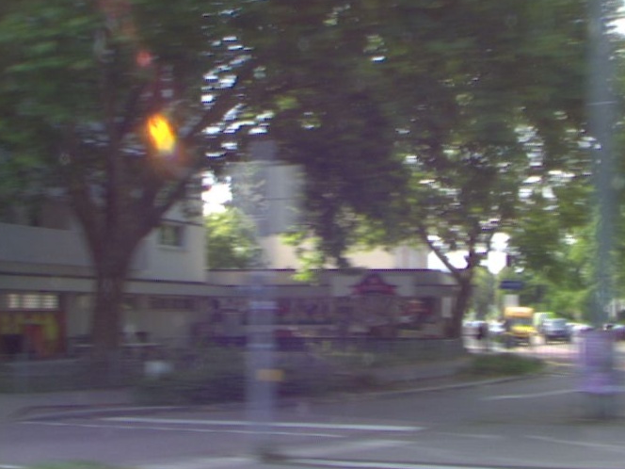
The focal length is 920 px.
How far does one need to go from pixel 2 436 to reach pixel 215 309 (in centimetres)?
3612

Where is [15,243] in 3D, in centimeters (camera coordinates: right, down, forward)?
(-1187, 36, 3650)

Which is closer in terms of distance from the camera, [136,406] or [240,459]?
[240,459]

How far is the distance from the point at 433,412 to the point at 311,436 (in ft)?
15.8

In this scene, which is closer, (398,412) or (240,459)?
(240,459)

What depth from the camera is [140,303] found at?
44034 mm

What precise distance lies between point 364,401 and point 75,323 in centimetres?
2257

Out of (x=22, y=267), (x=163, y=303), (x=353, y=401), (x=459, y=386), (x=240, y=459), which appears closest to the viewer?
(x=240, y=459)

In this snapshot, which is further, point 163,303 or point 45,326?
point 163,303

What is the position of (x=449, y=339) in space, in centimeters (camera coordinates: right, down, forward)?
(680, 507, 4630)

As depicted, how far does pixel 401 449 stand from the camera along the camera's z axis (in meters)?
11.1

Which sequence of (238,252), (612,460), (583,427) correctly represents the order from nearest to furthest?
1. (612,460)
2. (583,427)
3. (238,252)

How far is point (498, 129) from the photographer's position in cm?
1698

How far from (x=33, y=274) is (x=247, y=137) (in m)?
15.8

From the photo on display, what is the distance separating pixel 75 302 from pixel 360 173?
2031 cm

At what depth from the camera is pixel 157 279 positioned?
45.2 meters

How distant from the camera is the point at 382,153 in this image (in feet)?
77.8

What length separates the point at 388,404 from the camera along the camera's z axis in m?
19.5

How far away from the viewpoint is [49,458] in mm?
10773

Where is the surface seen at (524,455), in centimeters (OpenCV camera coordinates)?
(235, 237, 1025)

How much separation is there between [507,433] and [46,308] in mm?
29847

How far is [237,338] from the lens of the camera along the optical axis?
43513 mm

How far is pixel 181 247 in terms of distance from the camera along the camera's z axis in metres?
47.8
